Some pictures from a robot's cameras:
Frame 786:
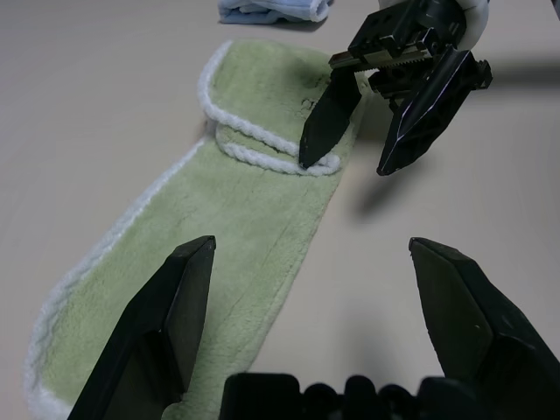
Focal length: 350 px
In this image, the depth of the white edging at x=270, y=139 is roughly twenty-eight centimetres.
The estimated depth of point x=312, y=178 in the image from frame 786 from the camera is twenty-seven centimetres.
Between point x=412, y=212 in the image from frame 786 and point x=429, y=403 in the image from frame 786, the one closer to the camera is point x=429, y=403 in the image from frame 786.
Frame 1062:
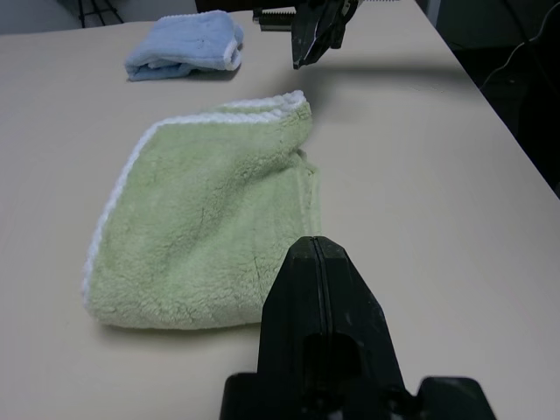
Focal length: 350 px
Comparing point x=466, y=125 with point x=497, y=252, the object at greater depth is point x=466, y=125.
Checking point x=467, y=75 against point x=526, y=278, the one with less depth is point x=526, y=278.
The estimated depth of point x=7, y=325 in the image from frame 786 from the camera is twenty-one centimetres.
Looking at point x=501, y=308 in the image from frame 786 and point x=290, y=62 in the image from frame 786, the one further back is point x=290, y=62 in the image from frame 786.
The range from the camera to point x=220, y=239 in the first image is twenty-four centimetres.
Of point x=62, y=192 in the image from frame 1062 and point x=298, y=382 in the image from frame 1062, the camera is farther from point x=62, y=192 in the image from frame 1062.
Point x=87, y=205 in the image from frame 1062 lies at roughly thirty-two centimetres from the camera.
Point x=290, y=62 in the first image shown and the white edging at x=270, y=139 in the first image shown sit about eight centimetres from each other.
